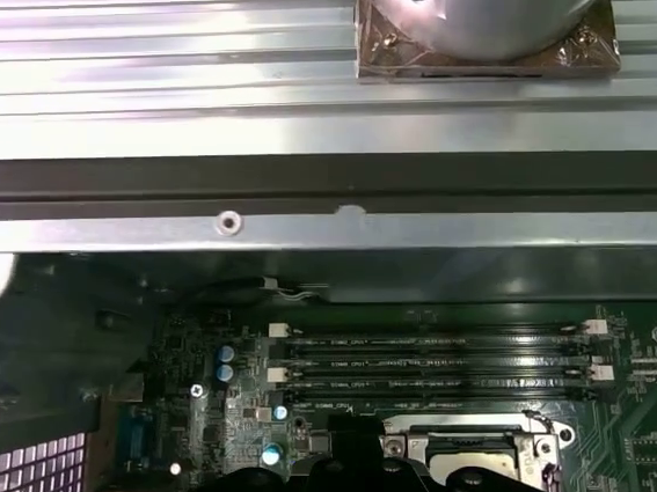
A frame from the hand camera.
Point [37, 411] has a depth from the camera of 14.1 cm.
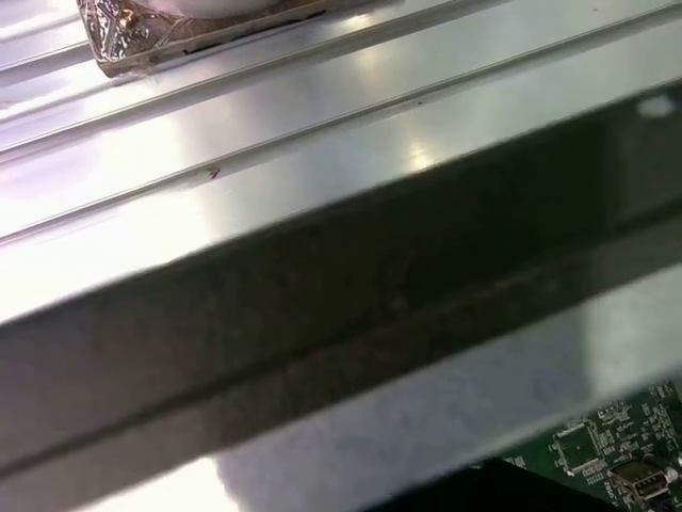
Point [111, 260] has a depth from the camera of 19.5 cm.
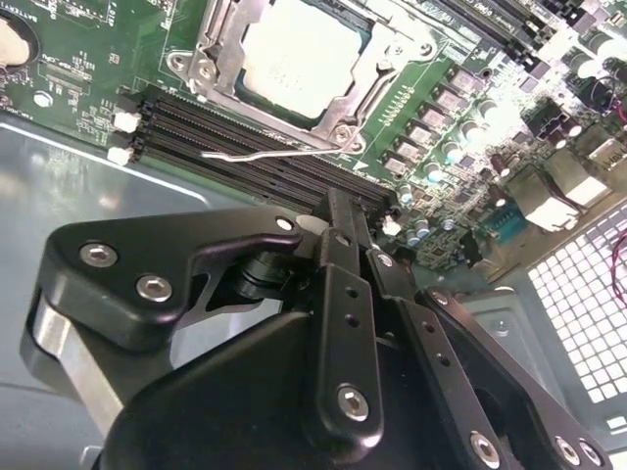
Point [451, 158] has a depth from the camera of 20.2 cm.
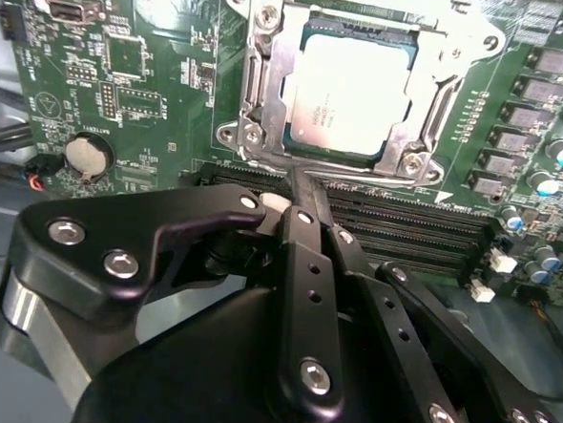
Point [266, 408] has a depth from the camera of 6.1 cm.
